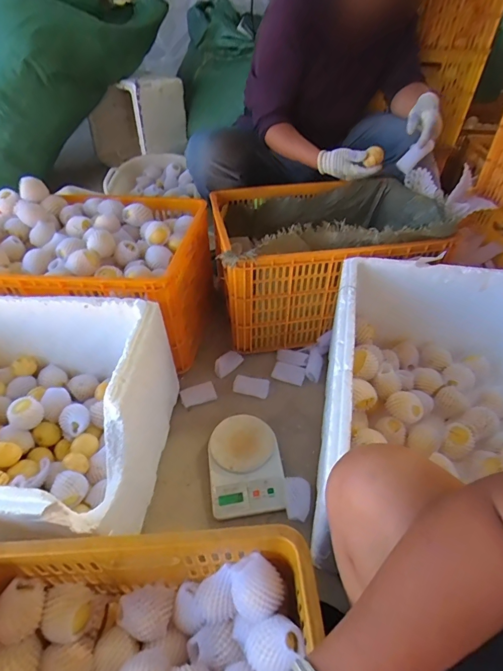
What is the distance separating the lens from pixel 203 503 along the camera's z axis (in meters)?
0.806

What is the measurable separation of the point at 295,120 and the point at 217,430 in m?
0.949

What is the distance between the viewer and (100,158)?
6.861ft

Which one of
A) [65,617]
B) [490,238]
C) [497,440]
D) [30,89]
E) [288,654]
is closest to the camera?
[288,654]

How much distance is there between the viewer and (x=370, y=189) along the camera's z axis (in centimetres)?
126.5

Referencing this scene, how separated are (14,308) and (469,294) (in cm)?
102.6

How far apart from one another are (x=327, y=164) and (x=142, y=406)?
2.573ft

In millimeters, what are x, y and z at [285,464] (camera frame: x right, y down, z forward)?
(73, 276, 840)

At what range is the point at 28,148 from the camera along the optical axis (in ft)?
5.183

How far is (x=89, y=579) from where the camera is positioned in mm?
528

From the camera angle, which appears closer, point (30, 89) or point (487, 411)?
point (487, 411)

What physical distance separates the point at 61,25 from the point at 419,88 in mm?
1208

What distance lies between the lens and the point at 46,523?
525mm

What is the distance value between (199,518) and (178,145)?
5.259ft

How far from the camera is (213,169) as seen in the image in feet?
3.636

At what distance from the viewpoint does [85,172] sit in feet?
7.229

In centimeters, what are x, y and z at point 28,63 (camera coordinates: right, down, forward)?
(-80.0, -97.5, 140.4)

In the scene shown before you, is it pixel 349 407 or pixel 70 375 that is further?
pixel 70 375

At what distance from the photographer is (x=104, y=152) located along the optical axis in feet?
6.593

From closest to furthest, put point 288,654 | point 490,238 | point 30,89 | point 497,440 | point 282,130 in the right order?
point 288,654
point 497,440
point 282,130
point 490,238
point 30,89

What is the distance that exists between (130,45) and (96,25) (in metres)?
0.191

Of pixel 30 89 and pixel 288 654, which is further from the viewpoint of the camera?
pixel 30 89

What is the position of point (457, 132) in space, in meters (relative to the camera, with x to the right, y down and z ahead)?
(1.003, -0.986, 1.903)
